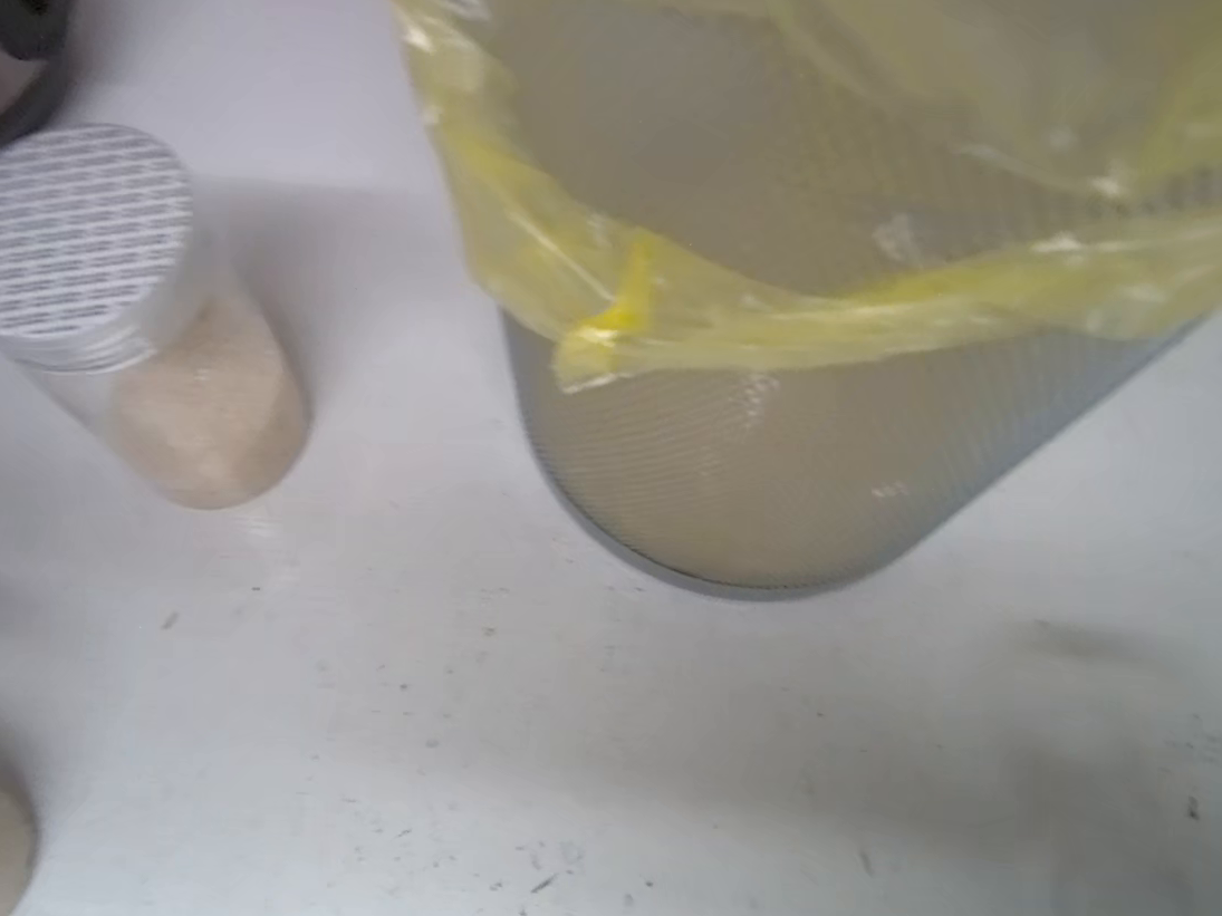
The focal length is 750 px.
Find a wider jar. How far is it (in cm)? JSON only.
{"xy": [77, 259], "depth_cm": 23.9}
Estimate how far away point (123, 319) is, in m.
0.24
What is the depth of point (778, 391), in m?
0.18
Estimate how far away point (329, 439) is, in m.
0.36
